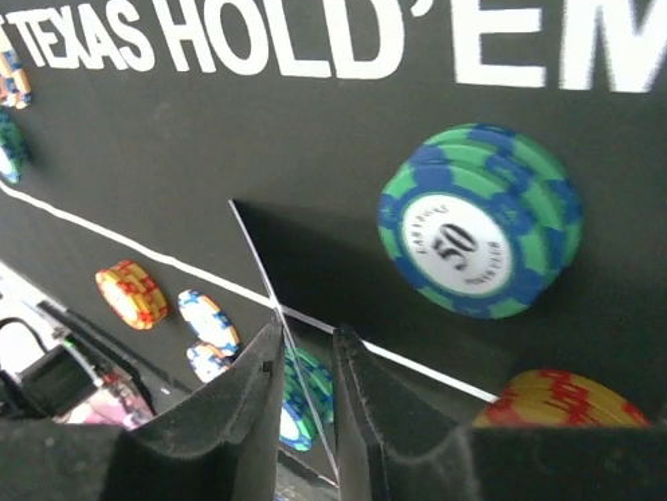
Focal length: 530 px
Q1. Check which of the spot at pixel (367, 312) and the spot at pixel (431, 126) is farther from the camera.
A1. the spot at pixel (367, 312)

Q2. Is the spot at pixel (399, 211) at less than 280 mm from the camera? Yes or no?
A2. yes

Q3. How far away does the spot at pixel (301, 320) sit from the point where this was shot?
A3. approximately 201 mm

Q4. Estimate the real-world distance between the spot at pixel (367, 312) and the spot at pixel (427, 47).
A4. approximately 89 mm

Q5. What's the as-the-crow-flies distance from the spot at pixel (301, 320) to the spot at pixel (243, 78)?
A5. approximately 93 mm

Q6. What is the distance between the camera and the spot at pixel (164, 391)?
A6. approximately 433 mm

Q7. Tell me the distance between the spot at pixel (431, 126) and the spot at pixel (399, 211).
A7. approximately 20 mm

